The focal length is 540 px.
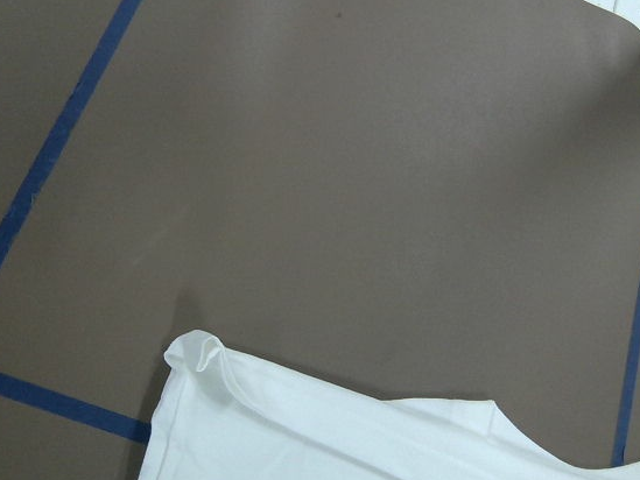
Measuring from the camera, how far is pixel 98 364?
27.8 cm

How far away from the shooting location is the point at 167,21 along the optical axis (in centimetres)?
32.5

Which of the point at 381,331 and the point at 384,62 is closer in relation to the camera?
the point at 381,331

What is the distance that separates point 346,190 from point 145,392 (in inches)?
6.50

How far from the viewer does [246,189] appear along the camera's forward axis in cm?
32.0

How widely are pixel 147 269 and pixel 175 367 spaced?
55 millimetres

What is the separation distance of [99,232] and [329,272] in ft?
0.433

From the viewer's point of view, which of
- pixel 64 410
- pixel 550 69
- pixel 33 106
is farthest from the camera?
pixel 550 69

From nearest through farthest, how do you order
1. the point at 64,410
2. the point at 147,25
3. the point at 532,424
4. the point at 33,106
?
the point at 64,410 → the point at 33,106 → the point at 147,25 → the point at 532,424

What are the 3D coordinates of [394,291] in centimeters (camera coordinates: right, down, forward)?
(4.6, 3.2, 33.6)

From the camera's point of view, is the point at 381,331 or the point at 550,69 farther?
the point at 550,69

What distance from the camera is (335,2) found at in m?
0.364

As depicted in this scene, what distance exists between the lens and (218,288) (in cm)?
30.4

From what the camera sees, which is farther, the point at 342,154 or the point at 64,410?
the point at 342,154

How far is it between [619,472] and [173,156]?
0.345 meters

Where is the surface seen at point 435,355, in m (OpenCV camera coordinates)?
(0.071, 0.071, 0.336)

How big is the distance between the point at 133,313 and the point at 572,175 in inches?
12.34

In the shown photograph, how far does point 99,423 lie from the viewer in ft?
0.894

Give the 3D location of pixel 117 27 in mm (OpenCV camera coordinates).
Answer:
(-120, -126, 315)

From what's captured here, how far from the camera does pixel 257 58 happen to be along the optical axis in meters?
0.338

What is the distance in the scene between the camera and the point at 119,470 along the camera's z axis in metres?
0.271

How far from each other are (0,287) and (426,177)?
0.256m

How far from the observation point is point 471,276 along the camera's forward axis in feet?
1.162
